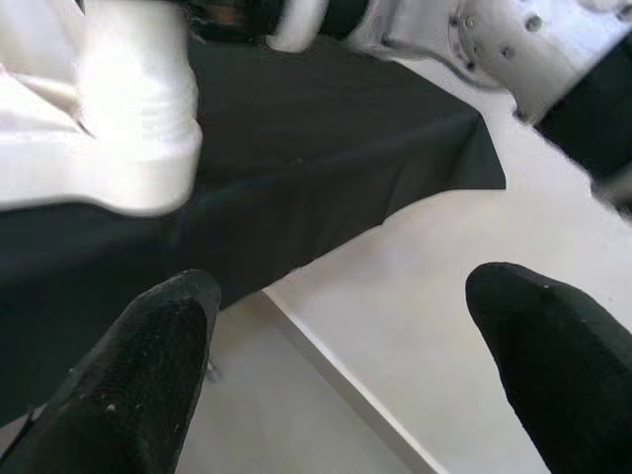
- Farther one, the spot at (275, 426) or the spot at (506, 158)? Format: JSON
- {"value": "spot at (275, 426)"}
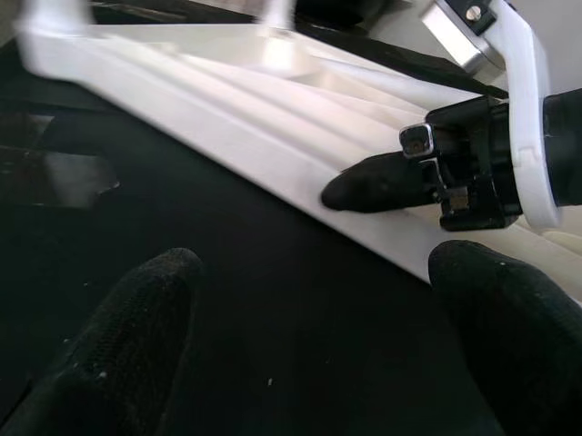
- Farther one, the spot at (142, 315) or the spot at (329, 243)? Format: JSON
- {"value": "spot at (329, 243)"}
